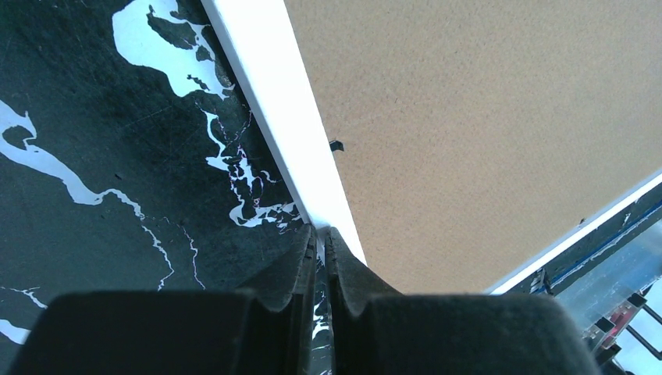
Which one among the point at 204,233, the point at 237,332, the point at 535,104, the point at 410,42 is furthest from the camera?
the point at 535,104

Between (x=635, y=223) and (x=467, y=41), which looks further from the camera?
(x=635, y=223)

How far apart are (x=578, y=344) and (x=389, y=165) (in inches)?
5.06

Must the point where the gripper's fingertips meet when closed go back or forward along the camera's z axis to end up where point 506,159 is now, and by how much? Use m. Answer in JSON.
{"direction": "forward", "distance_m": 0.046}

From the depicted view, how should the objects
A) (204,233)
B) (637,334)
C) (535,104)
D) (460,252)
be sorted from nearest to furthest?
(204,233) < (535,104) < (460,252) < (637,334)

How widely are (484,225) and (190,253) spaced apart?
0.182 metres

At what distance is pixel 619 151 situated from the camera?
0.258 metres

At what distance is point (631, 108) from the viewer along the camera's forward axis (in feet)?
0.753

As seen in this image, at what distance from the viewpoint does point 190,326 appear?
1.22 inches

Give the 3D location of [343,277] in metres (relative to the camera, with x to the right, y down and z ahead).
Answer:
(0.005, 0.022, 0.087)

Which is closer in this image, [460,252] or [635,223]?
[460,252]

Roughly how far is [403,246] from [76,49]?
0.169 meters

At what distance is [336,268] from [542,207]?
0.728 ft

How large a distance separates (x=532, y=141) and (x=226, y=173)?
174mm

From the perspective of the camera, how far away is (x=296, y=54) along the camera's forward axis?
0.107 m

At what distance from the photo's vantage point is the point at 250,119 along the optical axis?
131mm

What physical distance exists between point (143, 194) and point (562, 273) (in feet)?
1.624

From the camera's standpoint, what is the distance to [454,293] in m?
0.255

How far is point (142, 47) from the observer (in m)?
0.103

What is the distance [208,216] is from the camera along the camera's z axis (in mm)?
146

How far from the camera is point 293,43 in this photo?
10.5 cm

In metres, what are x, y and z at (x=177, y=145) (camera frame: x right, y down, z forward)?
(-0.054, -0.017, 0.124)

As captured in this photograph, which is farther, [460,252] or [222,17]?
[460,252]

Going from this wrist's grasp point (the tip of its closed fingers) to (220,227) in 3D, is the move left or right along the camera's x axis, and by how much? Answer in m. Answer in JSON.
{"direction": "left", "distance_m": 0.045}

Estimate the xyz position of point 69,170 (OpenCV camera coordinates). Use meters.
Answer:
(-0.086, -0.007, 0.112)

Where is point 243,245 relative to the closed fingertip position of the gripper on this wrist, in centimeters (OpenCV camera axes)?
(-3.7, 0.9, 1.5)

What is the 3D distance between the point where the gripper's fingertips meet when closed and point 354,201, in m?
0.022
